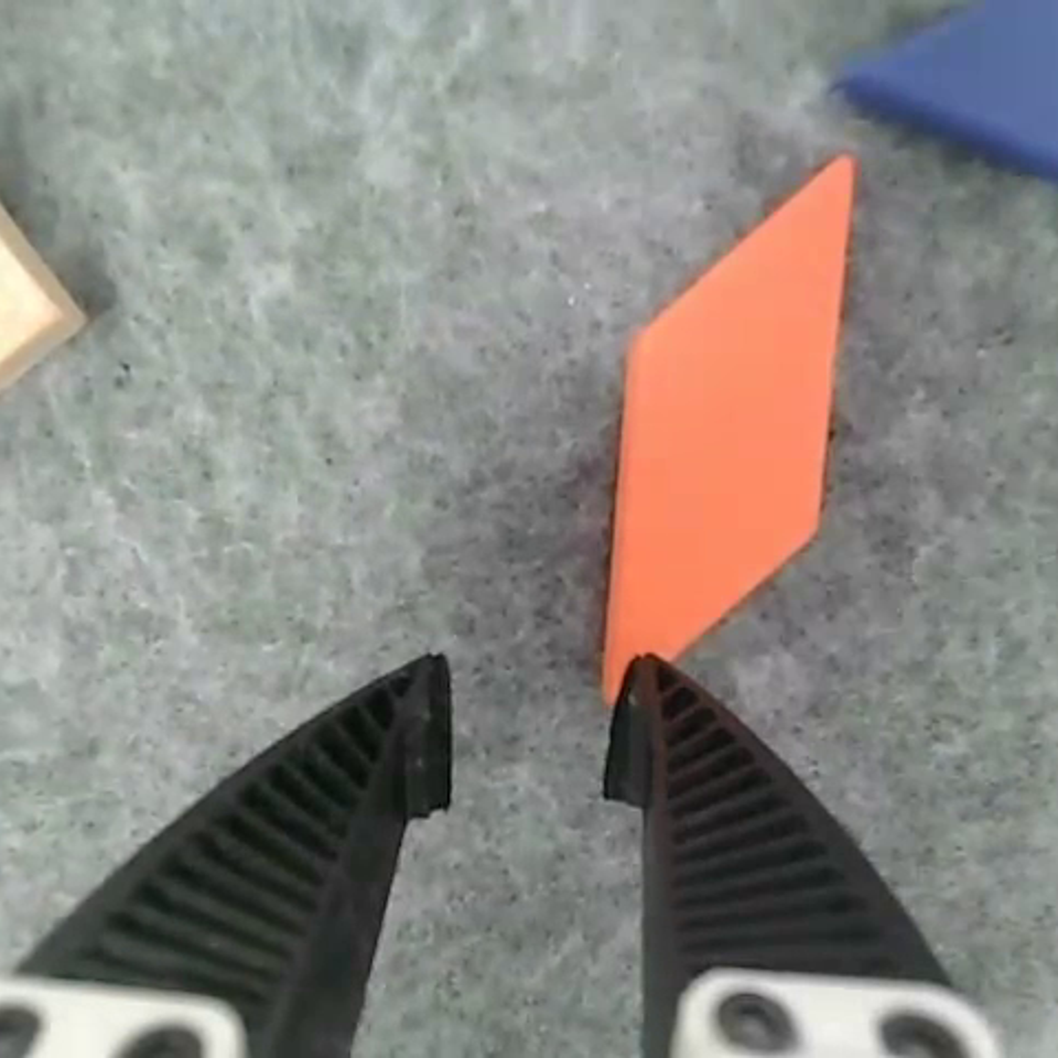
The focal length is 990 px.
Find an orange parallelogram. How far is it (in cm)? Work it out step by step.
Pixel: (728, 384)
Edges: (624, 417), (825, 438)
Apparent size = √((825 - 624)² + (438 - 417)²) = 202 px
True size ≈ 2.6 cm
Distance from the camera = focal length × true size / apparent size = 990 × 2.6 / 202 = 12.7 cm
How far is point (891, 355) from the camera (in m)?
0.135
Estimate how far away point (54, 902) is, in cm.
14.0
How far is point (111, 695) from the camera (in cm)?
13.6
